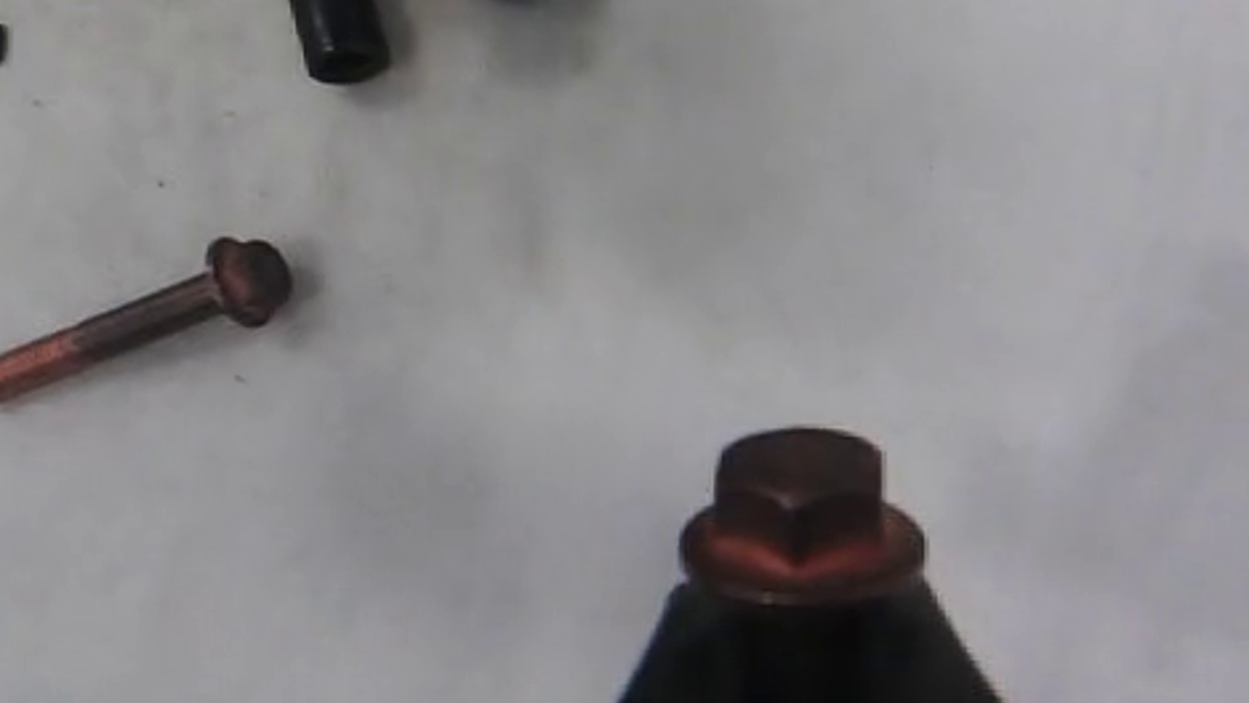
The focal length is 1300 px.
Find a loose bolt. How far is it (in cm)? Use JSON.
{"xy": [115, 331], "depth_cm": 27.4}
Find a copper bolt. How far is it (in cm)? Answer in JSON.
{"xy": [805, 517], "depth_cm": 9.5}
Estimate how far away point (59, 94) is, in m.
0.29
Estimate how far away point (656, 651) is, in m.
0.10
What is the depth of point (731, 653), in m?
0.10
